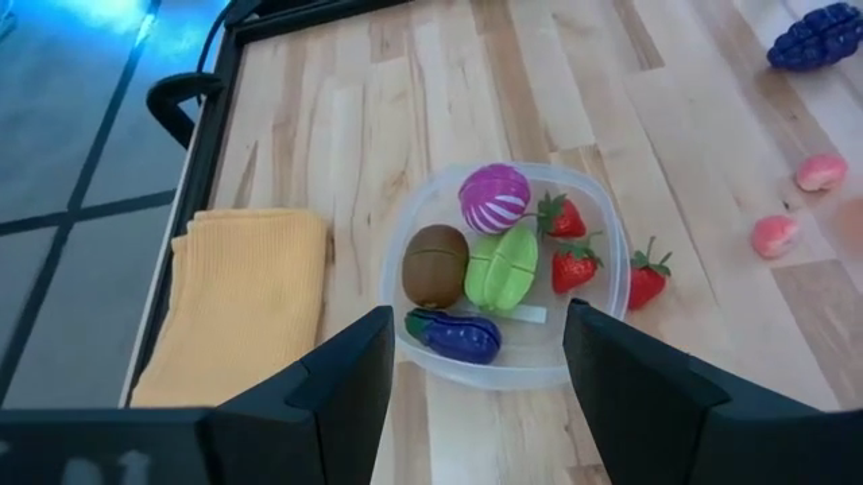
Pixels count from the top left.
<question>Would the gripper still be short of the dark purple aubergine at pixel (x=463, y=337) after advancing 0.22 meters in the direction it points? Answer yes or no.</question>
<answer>no</answer>
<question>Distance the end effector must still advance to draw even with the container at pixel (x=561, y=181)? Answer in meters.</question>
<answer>Around 0.239 meters forward.</answer>
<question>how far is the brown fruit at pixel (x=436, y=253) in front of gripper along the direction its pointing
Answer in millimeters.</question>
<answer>Approximately 201 millimeters.</answer>
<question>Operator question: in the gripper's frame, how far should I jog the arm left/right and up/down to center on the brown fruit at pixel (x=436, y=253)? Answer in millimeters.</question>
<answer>You'd move 11 millimeters to the left and 58 millimeters down.</answer>
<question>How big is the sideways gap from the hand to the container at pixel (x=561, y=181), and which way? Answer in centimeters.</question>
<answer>Close to 8.6 centimeters to the right.</answer>
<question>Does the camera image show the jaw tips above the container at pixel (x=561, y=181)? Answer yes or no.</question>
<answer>No.</answer>
